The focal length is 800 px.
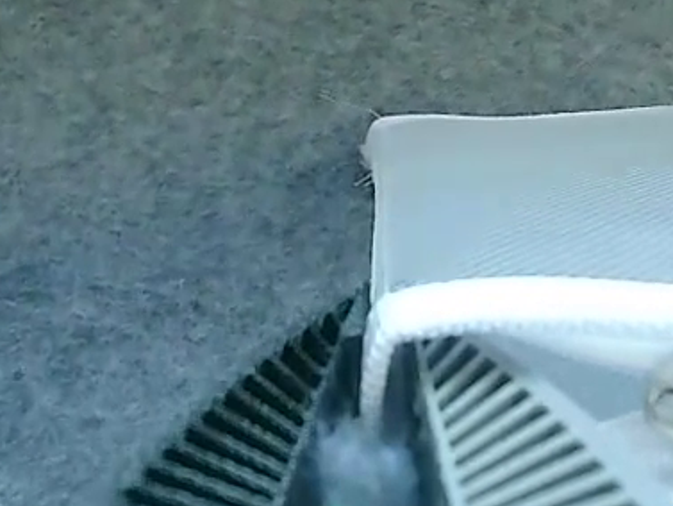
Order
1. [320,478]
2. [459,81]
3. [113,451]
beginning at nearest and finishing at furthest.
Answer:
[320,478] → [113,451] → [459,81]

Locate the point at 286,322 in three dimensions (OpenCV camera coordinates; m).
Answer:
(-0.017, 0.024, 0.281)

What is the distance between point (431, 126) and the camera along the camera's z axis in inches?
11.93

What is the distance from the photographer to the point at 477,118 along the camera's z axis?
1.012ft

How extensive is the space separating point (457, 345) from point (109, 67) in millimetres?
249

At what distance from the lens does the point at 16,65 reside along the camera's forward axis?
32.3 cm

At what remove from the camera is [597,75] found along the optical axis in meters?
0.317

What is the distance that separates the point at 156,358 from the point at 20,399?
44mm

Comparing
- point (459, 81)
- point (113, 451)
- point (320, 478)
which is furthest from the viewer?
point (459, 81)

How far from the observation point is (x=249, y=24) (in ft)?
1.077

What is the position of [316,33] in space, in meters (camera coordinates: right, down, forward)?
(-0.008, -0.090, 0.326)

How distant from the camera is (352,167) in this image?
0.993ft

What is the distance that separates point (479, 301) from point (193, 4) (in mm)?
257

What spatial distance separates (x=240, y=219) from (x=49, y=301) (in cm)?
6.9

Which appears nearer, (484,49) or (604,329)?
(604,329)

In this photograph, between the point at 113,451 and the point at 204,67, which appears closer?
the point at 113,451

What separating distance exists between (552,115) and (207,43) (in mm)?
141

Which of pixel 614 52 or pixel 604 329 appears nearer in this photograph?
pixel 604 329

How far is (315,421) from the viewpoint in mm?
107

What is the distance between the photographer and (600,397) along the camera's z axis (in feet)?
0.391

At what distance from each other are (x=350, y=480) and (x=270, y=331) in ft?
0.553

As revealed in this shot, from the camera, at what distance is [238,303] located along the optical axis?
28.4 cm

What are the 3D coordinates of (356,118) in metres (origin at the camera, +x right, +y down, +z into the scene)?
(0.008, -0.052, 0.311)
